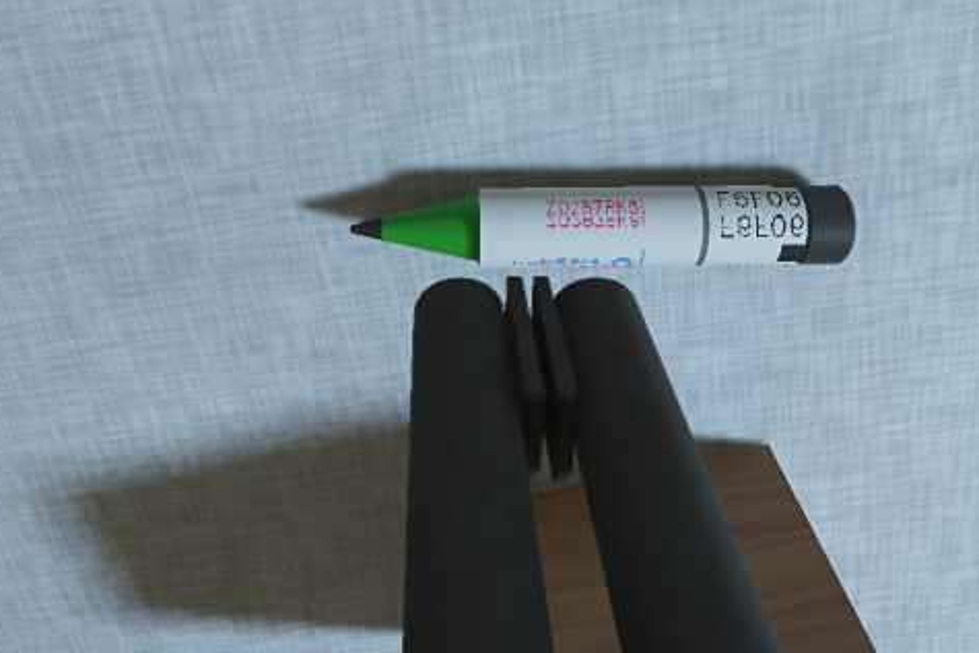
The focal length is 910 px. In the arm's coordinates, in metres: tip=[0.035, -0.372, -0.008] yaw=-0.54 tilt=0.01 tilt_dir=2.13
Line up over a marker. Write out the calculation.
Marker: at (631, 227)
Where the gripper would land: (484, 79)
Offset right in the picture ≈ 0.028 m
Offset up in the picture ≈ -0.025 m
Picture right, in the arm's axes = (cos(yaw), sin(yaw)) = (cos(-0.54), sin(-0.54)) = (0.858, -0.514)
Picture up, in the arm's axes = (-sin(yaw), cos(yaw)) = (0.514, 0.858)
Move = offset right · picture right + offset up · picture up = 0.028 · (0.858, -0.514) + (-0.025) · (0.514, 0.858) = (0.011, -0.036) m
Target = tip + move = (0.035, -0.372) + (0.011, -0.036) = (0.046, -0.408) m
Length of the move = √(0.011² + (-0.036)²) = 0.038 m
Lined up before moving (within 0.02 m)? 0.038 ≥ 0.02, so no
